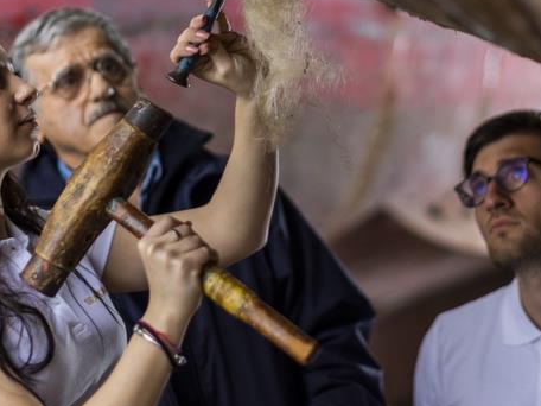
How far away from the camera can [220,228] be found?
1879 millimetres

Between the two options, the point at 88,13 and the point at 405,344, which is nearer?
the point at 88,13

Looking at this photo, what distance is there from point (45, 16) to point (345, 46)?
1.93 m

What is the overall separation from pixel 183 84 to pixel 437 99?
10.2 feet

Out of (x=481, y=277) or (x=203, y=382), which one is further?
(x=481, y=277)

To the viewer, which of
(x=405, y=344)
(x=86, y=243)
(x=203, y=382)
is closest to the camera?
(x=86, y=243)

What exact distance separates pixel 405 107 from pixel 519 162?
2.21 metres

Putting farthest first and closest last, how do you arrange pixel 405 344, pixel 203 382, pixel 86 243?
pixel 405 344 → pixel 203 382 → pixel 86 243

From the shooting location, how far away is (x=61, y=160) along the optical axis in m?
2.51

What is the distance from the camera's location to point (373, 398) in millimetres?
2404

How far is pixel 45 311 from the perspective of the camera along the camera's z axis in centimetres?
160

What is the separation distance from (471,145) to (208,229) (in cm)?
83

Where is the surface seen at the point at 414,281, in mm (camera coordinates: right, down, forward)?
(591, 323, 4585)

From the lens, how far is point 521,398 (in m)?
2.27

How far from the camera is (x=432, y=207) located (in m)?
4.72

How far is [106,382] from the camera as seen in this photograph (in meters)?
1.44

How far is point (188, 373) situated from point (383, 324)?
229cm

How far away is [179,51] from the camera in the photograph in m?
1.75

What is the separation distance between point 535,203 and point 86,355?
45.1 inches

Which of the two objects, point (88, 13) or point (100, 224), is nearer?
point (100, 224)

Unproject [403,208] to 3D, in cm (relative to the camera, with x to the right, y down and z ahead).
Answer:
(55, 2, 459)

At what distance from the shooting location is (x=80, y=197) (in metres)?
1.61

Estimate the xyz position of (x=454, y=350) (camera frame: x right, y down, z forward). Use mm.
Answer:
(399, 320, 2422)
